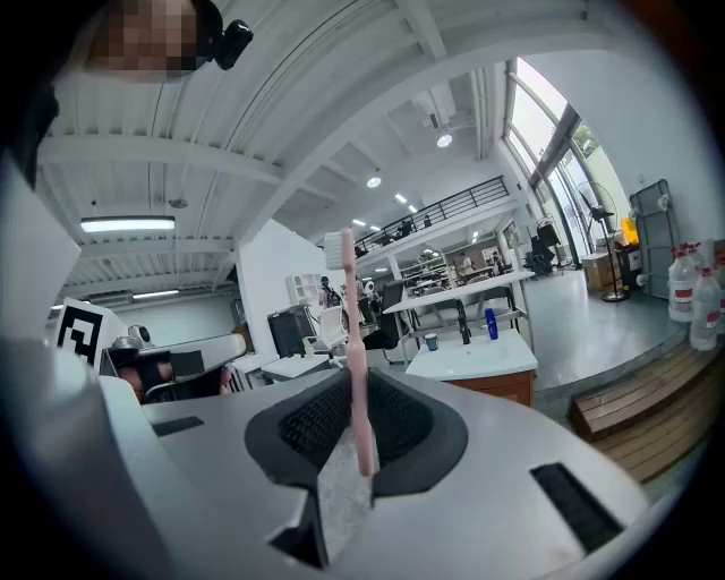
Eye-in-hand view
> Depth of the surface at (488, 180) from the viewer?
Approximately 4.550 m.
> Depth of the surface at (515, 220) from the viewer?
Approximately 4.421 m.
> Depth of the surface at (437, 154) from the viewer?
Approximately 5.206 m.
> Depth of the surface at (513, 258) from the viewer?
Approximately 4.967 m.
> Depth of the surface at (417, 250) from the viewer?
Approximately 7.212 m.
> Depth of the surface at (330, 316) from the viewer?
Approximately 2.245 m.
